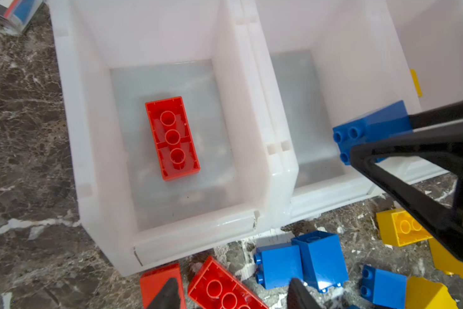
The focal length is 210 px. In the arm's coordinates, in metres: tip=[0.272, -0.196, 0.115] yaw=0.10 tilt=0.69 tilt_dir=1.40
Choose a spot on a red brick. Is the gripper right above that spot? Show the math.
Red brick: pixel (227, 299)
Spot straight below the gripper: (204, 250)
Gap right in the picture ≈ 0.018 m
Gap up in the picture ≈ -0.035 m
Picture right, in the arm's axes = (cos(yaw), sin(yaw)) = (cos(0.10), sin(0.10)) = (0.995, 0.100)
Picture up, in the arm's axes = (-sin(yaw), cos(yaw)) = (-0.100, 0.995)
Move = gap right · picture right + gap up · picture up = 0.018 · (0.995, 0.100) + (-0.035) · (-0.100, 0.995) = (0.021, -0.033) m
New position = tip + move = (0.272, -0.196) + (0.021, -0.033) = (0.293, -0.229) m
Length of the move = √(0.021² + (-0.033)²) = 0.039 m
Lined up (within 0.02 m)? 0.039 ≥ 0.02, so no
